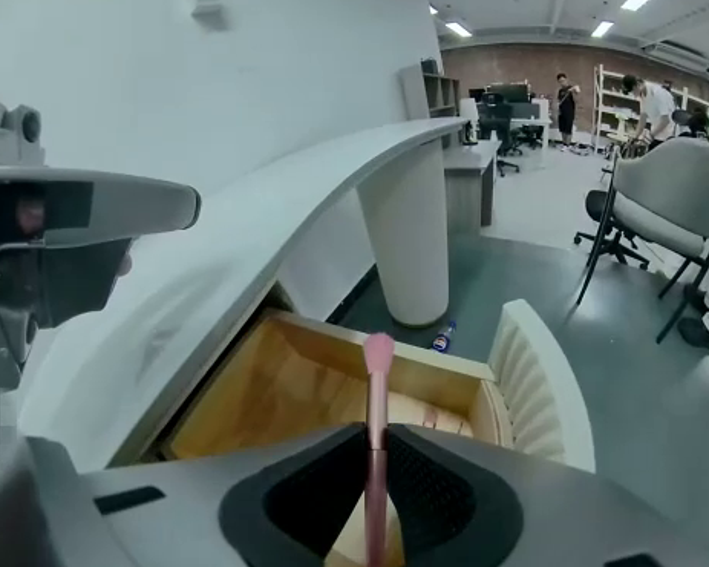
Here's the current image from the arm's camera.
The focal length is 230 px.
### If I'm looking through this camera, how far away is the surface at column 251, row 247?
About 16.6 centimetres

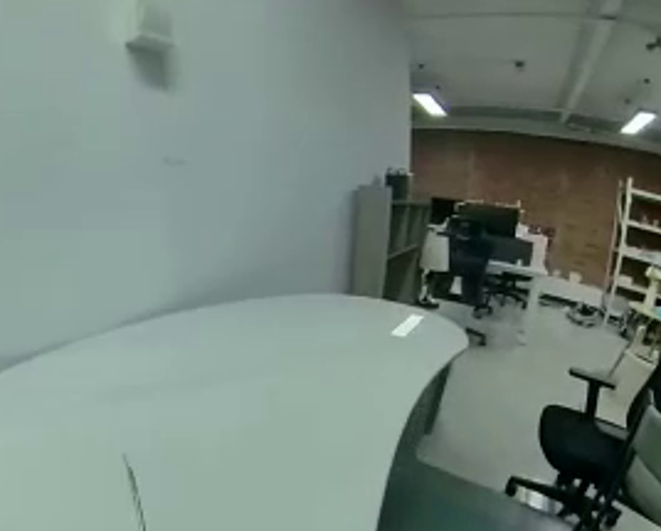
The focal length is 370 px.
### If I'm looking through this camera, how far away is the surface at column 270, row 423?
About 39.9 centimetres

